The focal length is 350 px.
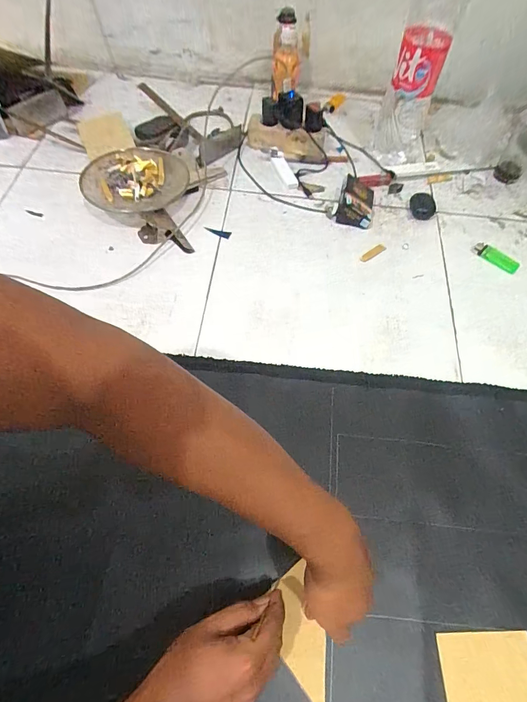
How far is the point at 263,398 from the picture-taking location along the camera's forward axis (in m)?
0.493

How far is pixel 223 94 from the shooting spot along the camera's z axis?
3.114 ft

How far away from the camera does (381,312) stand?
584mm

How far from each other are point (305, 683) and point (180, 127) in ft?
3.078

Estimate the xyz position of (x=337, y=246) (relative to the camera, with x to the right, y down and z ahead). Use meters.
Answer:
(0.135, -0.176, 0.665)

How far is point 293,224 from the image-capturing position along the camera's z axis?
27.24 inches

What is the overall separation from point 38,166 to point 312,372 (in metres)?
0.666

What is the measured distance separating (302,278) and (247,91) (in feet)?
2.049

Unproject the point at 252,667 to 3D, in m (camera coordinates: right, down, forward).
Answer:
(-0.009, 0.259, 0.252)

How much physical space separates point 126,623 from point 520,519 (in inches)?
19.28

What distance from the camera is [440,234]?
2.259ft

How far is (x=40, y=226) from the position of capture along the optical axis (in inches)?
26.88

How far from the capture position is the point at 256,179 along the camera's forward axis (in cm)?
78.5

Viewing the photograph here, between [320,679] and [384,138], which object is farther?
[384,138]

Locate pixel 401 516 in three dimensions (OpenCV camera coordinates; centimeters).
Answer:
(17.5, 21.0, 41.2)

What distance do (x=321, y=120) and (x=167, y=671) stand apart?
91.9 cm

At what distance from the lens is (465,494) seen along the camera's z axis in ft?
1.396

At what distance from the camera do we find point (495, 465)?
0.441 meters

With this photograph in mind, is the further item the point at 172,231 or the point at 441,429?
the point at 172,231

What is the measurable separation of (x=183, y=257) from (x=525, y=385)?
593 mm

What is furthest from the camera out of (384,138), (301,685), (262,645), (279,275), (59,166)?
(384,138)

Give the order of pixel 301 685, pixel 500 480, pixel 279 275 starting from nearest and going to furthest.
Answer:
pixel 301 685, pixel 500 480, pixel 279 275
